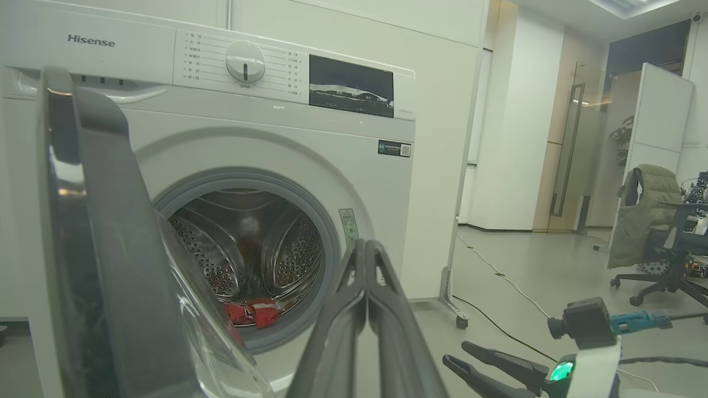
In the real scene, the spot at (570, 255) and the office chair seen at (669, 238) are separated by 105.7 cm, point to point.
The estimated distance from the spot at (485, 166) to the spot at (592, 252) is 141.4 cm.
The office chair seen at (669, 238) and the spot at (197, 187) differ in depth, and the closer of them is the spot at (197, 187).
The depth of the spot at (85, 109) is 13.4 cm.
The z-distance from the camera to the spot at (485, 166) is 331.5 cm.
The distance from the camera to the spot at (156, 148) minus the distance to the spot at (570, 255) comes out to -225.8 cm.
